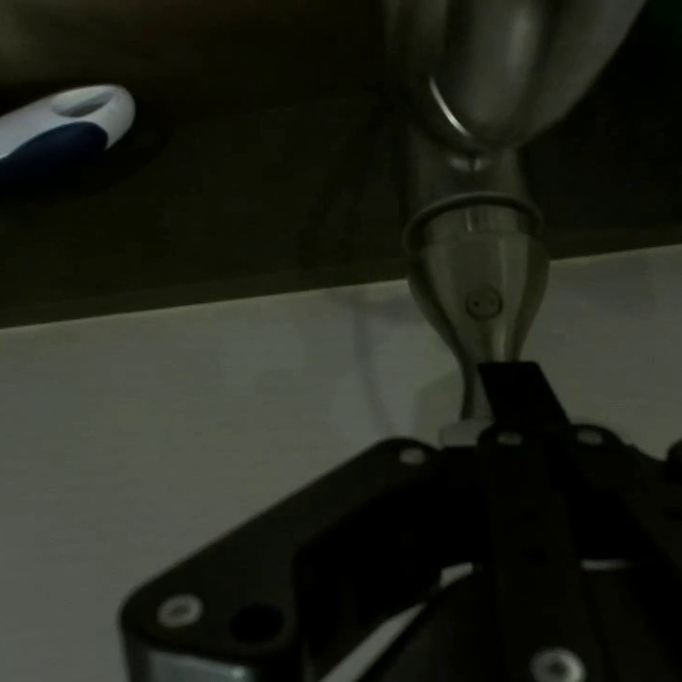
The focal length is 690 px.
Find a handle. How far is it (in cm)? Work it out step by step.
Location: (44, 138)
Endpoints: (2, 117), (14, 182)
Apparent size = √((14 − 2)² + (182 − 117)²) = 66 px
Actual size ≈ 2.9 cm
Distance from the camera = focal length × actual size ÷ apparent size = 690 × 2.9 ÷ 66 = 30.3 cm
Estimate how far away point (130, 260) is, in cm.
36.7
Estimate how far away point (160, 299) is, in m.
0.37
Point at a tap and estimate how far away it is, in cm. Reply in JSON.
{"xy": [494, 60], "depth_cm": 12.0}
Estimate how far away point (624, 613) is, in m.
0.09
